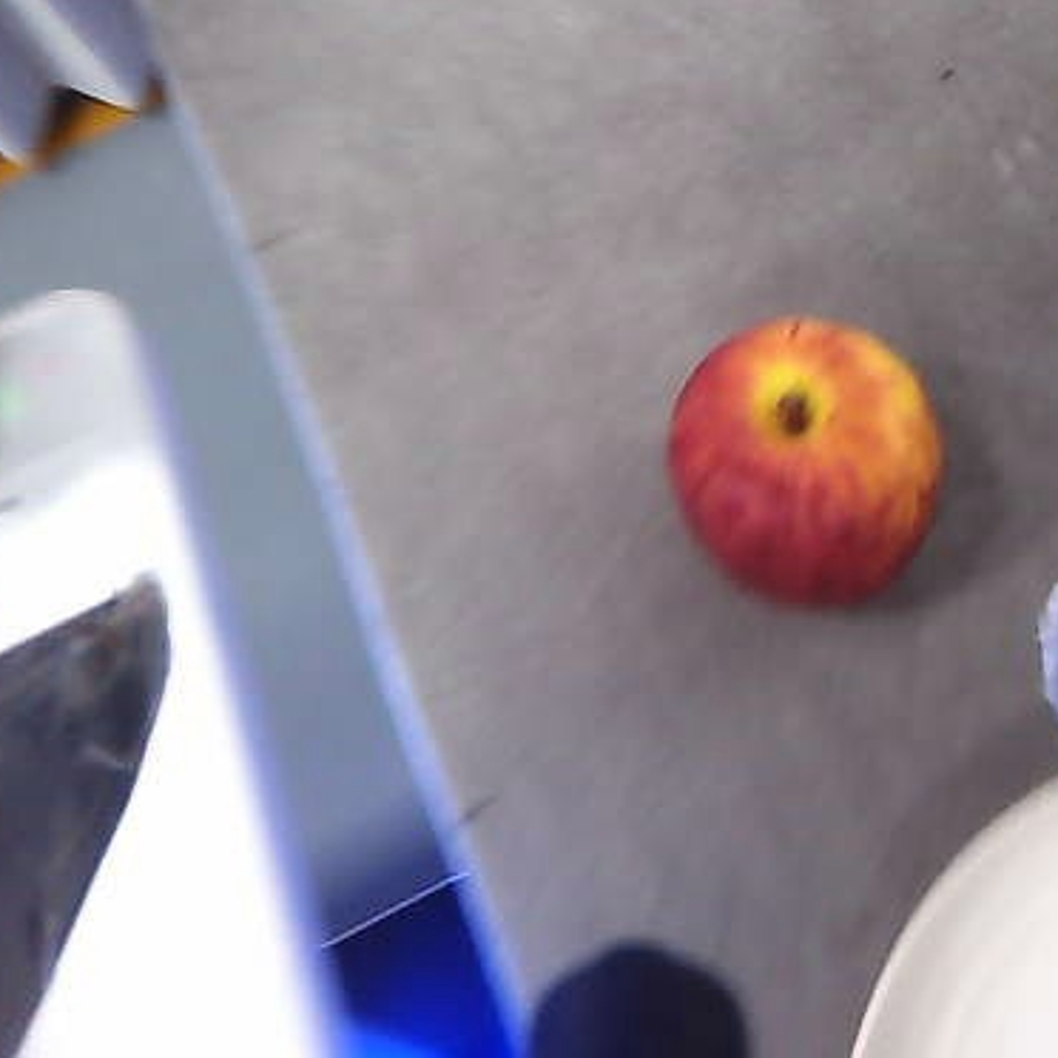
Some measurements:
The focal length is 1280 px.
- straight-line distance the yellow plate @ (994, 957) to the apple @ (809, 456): 12.5 centimetres
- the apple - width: 6.9 centimetres
